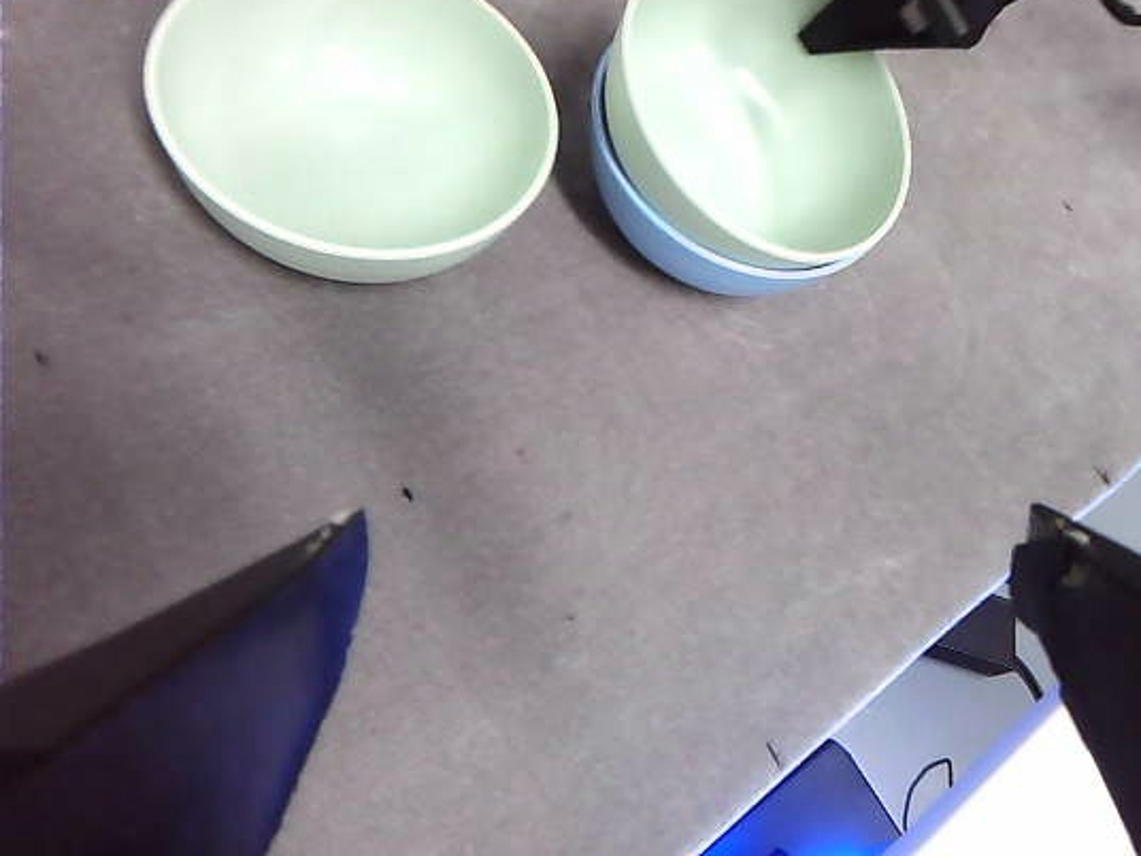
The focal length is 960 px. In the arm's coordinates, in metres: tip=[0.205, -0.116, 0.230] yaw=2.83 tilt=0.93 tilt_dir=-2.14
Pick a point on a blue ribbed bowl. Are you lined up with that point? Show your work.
Blue ribbed bowl: at (641, 203)
Spot straight below the gripper: (471, 784)
Offset right in the image ≈ 0.035 m
Offset up in the image ≈ 0.196 m
Image right, in the arm's axes = (cos(yaw), sin(yaw)) = (cos(2.83), sin(2.83)) = (-0.952, 0.307)
Image up, in the arm's axes = (-sin(yaw), cos(yaw)) = (-0.307, -0.952)
Move = offset right × image right + offset up × image up = 0.035 × (-0.952, 0.307) + 0.196 × (-0.307, -0.952) = (-0.093, -0.176) m
Target = tip + move = (0.205, -0.116) + (-0.093, -0.176) = (0.112, -0.292) m
Distance to move = √((-0.093)² + (-0.176)²) = 0.199 m
Lined up (within 0.02 m)? 0.199 ≥ 0.02, so no
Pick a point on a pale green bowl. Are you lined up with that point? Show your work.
Pale green bowl: at (756, 99)
Spot straight below the gripper: (471, 784)
Offset right in the image ≈ 0.094 m
Offset up in the image ≈ 0.291 m
Image right, in the arm's axes = (cos(yaw), sin(yaw)) = (cos(2.83), sin(2.83)) = (-0.952, 0.307)
Image up, in the arm's axes = (-sin(yaw), cos(yaw)) = (-0.307, -0.952)
Move = offset right × image right + offset up × image up = 0.094 × (-0.952, 0.307) + 0.291 × (-0.307, -0.952) = (-0.179, -0.248) m
Target = tip + move = (0.205, -0.116) + (-0.179, -0.248) = (0.026, -0.364) m
Distance to move = √((-0.179)² + (-0.248)²) = 0.306 m
Lined up (within 0.02 m)? 0.306 ≥ 0.02, so no
